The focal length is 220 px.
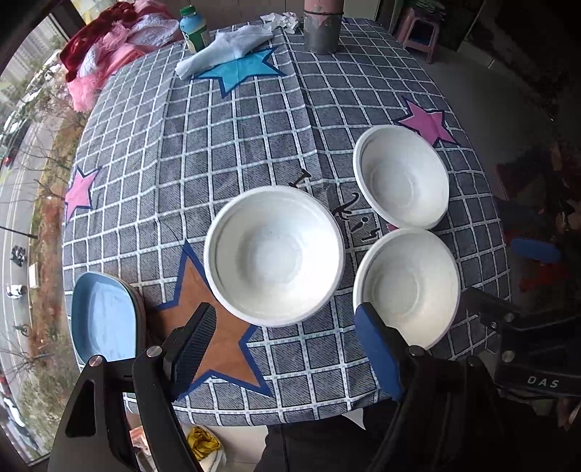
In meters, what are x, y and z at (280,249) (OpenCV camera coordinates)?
(-0.004, 0.002, 0.231)

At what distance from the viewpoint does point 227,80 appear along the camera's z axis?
0.276 metres

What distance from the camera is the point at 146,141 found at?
26.4 cm

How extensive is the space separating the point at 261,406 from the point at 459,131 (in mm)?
494

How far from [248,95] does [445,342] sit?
0.427 metres

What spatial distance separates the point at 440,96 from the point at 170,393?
51.0cm

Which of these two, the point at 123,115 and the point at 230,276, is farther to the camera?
the point at 123,115

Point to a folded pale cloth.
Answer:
(225,52)

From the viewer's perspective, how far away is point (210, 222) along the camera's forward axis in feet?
0.778

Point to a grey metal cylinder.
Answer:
[321,29]

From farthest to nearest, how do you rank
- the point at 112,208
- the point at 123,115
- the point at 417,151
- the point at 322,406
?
the point at 123,115, the point at 112,208, the point at 417,151, the point at 322,406

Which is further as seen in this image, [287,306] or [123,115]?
[123,115]

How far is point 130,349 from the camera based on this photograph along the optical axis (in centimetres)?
20.8

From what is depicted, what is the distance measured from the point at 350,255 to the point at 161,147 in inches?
11.09

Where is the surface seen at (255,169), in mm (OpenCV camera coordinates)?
(-35, -90, 246)

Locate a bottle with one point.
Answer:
(194, 31)

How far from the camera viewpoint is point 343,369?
0.673 ft

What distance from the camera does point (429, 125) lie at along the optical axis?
25.5 cm

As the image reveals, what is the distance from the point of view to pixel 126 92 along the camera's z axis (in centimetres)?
28.6

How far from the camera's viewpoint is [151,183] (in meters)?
0.246
